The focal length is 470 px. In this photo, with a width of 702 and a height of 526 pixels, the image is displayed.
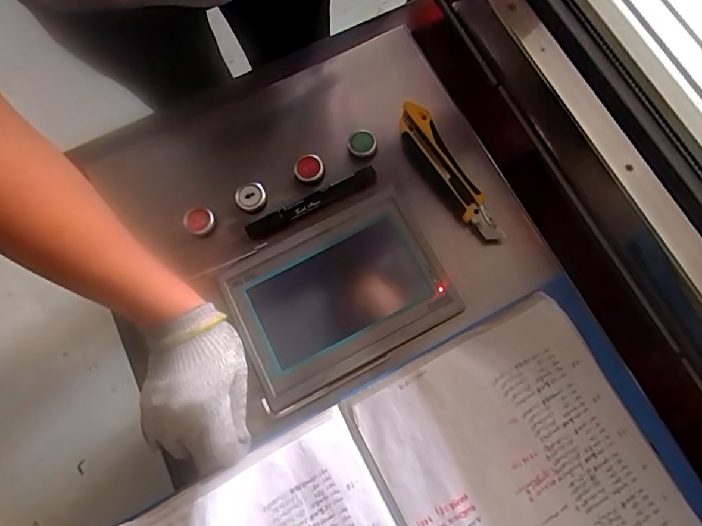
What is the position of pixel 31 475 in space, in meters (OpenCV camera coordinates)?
(-0.709, 0.475, 1.109)

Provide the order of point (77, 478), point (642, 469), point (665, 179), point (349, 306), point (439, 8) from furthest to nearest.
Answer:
point (77, 478), point (349, 306), point (439, 8), point (642, 469), point (665, 179)

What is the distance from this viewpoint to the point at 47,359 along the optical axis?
1.19 m

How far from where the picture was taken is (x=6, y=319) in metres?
1.22

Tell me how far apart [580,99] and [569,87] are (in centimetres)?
1.3

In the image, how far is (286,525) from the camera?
37.7cm

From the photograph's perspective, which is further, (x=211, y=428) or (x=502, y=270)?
(x=502, y=270)

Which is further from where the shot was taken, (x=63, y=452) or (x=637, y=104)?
(x=63, y=452)

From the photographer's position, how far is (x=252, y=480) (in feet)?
1.26

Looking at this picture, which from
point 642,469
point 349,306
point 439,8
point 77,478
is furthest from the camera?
point 77,478

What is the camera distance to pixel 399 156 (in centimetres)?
48.6

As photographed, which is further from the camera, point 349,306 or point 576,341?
point 349,306

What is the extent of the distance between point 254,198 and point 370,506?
29.5cm

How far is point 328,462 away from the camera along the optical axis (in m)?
0.39

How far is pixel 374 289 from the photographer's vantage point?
0.80m

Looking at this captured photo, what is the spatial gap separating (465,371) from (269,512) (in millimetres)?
196

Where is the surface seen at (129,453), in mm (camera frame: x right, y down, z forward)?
(-490, 426, 1090)

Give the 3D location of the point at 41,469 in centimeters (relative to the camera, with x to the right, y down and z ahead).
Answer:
(-68.9, 46.3, 111.3)

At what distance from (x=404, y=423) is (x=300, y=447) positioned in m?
0.09

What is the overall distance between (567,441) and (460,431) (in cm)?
8.9

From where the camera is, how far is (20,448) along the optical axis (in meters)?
1.13

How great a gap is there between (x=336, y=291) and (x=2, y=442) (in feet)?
2.97

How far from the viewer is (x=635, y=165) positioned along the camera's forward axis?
1.089ft
